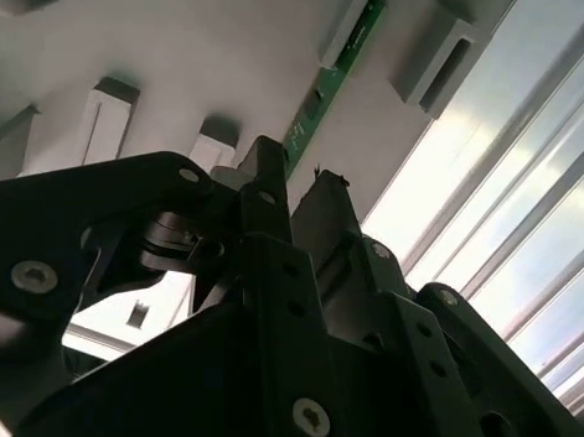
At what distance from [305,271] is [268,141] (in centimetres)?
6.8

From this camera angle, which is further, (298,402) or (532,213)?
(532,213)

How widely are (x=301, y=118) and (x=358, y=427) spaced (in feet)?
0.503

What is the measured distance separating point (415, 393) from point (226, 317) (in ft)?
0.109

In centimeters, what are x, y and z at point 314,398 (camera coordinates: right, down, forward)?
(0.3, 2.5, 7.0)

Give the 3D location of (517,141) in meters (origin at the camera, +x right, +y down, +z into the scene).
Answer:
(0.103, -0.035, 0.229)

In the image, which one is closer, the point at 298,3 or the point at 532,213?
the point at 298,3

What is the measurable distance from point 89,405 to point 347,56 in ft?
0.546

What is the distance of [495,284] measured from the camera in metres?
0.275

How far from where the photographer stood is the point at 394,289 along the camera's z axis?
11.4 cm

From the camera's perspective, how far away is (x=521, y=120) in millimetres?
223

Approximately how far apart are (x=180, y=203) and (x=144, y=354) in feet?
0.138

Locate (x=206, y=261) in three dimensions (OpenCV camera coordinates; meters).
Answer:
(-0.020, 0.010, 0.115)

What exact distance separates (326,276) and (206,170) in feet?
0.343

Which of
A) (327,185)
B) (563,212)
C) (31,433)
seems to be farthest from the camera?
(563,212)

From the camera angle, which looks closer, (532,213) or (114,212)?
(114,212)

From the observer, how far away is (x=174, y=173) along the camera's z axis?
11.0 centimetres

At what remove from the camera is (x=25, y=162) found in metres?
0.224

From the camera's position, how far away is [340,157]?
22.5cm

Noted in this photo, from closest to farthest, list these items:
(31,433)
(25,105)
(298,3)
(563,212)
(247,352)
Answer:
1. (31,433)
2. (247,352)
3. (298,3)
4. (25,105)
5. (563,212)

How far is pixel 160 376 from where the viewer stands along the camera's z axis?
69 millimetres

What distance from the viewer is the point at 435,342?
0.094 m

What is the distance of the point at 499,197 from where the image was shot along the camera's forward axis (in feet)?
0.803
